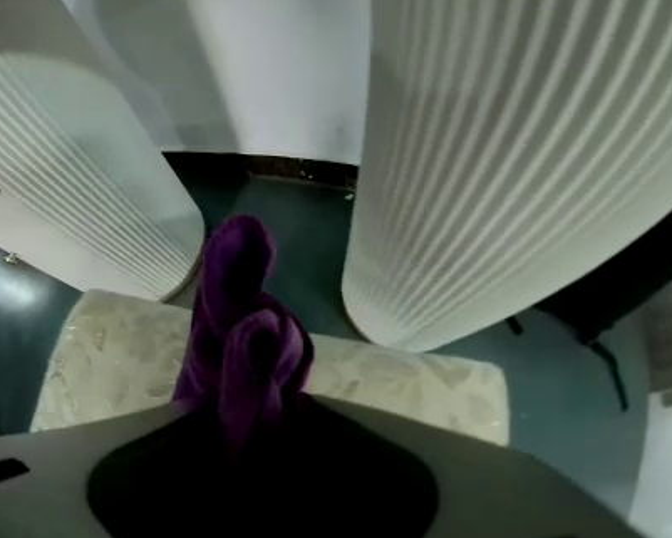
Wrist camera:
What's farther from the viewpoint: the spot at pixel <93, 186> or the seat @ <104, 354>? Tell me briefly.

Farther: the spot at pixel <93, 186>

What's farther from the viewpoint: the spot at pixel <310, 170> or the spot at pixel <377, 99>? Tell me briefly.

Farther: the spot at pixel <310, 170>

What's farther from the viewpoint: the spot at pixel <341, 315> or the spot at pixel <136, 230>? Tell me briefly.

Farther: the spot at pixel <341, 315>

